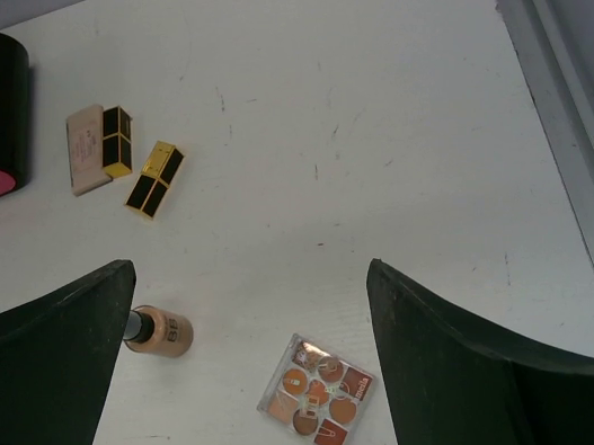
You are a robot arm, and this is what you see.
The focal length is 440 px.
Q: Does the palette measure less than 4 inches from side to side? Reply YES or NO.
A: YES
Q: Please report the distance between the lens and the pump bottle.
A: 13.2 inches
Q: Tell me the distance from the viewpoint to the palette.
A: 12.9 inches
